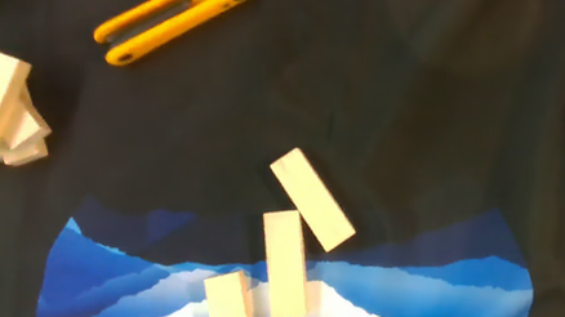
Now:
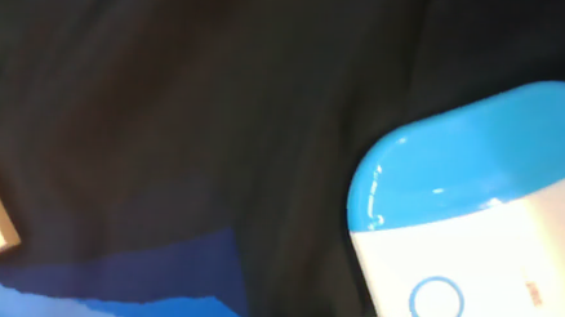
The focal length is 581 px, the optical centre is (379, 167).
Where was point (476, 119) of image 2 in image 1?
out of view
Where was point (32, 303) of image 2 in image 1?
[371, 273]
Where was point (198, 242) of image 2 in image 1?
[475, 220]
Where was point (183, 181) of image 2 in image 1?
[459, 178]
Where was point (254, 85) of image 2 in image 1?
[499, 106]
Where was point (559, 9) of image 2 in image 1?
out of view
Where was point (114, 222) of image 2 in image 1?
[417, 212]
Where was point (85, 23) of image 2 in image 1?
[382, 79]
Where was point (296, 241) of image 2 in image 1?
[544, 212]
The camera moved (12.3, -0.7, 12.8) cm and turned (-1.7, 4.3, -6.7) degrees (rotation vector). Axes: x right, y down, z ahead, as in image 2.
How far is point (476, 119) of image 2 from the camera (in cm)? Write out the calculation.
Same point in image 1: out of view, so can't triangulate
Depth by eye ≈ 29.1 cm
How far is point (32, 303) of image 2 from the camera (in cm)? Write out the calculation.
Same point in image 1: (371, 273)
Lens distortion: small
Corrected for the turn = (371, 273) rotated by (1.7, -4.3, 6.7) degrees = (316, 252)
Disparity in x = 316 − 32 = 284 px
Pixels from centre = 316 − 379 = -63 px
Depth = (focal length × move right − pixels from centre × move ahead) / disparity = (581 × 12.3 − (-63) × 12.8) / 284 = (7146.3 − (-806.4)) / 284 = 7952.7 / 284 = 28.0 cm
